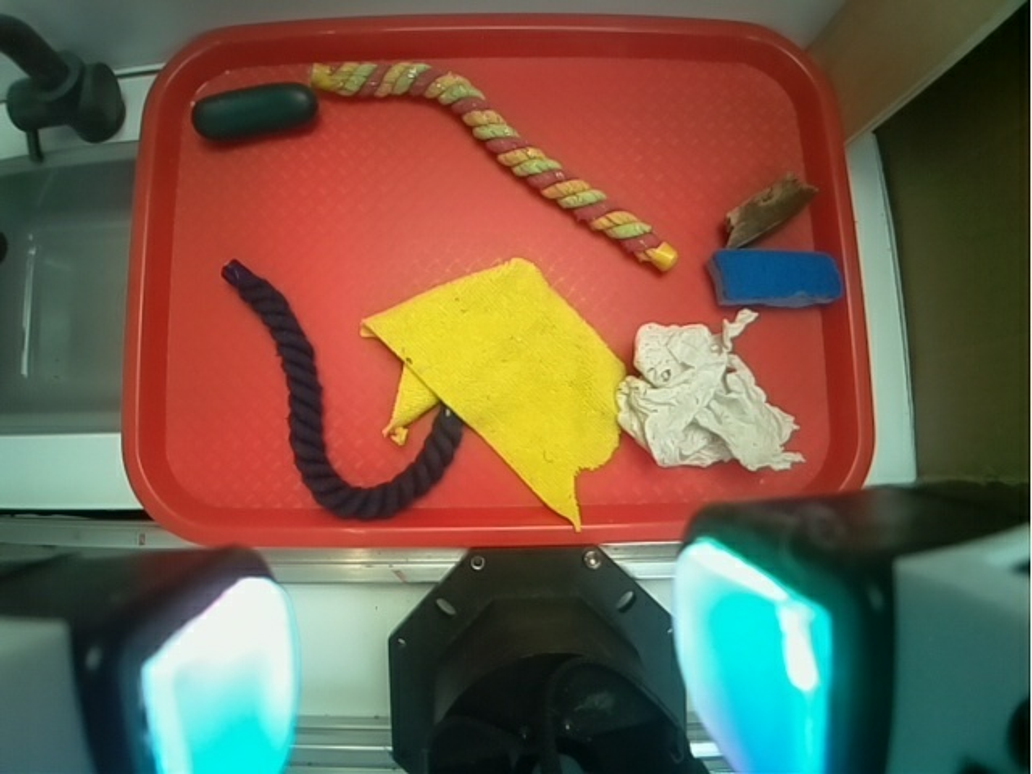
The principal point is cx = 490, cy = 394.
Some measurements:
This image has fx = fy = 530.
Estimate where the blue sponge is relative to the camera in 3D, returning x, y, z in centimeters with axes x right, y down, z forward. 15.6, -6.4, 28.5
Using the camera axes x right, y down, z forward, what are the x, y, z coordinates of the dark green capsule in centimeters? -13.1, -15.7, 28.5
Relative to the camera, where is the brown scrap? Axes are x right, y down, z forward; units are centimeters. 15.2, -10.3, 28.0
